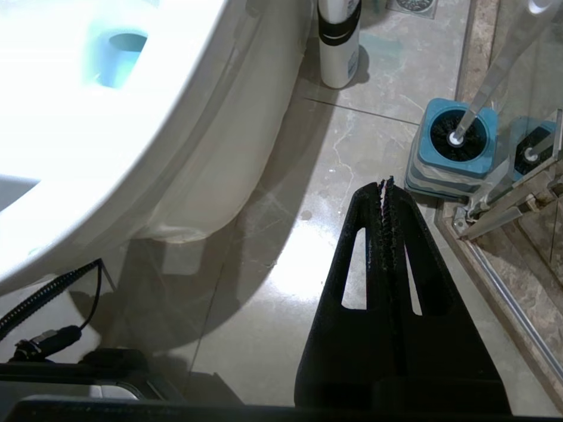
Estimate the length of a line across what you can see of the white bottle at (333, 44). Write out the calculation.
Real span: about 6.8 cm
Opposite edges: (318, 44), (359, 44)
Span in pixels = 359 - 318 = 41 px
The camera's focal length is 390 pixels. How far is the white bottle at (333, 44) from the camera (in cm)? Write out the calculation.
Depth = focal length * real span / span in pixels = 390 * 6.8 / 41 = 64.7 cm
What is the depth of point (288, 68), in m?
0.677
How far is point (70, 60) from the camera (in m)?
0.473
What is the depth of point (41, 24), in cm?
45.3
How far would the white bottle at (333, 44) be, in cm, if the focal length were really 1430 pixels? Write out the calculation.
Depth = focal length * real span / span in pixels = 1430 * 6.8 / 41 = 237.2 cm
